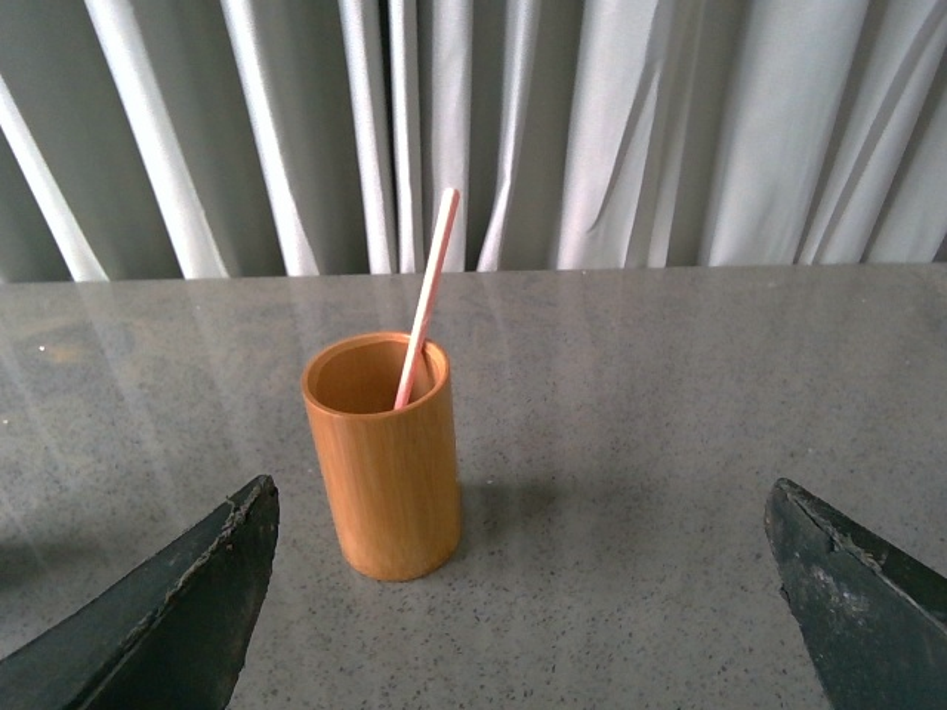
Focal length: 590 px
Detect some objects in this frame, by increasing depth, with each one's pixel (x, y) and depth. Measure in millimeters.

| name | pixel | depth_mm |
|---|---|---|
| orange cup | [389, 477] | 309 |
| pink stick | [449, 206] | 325 |
| white curtain | [141, 138] | 624 |

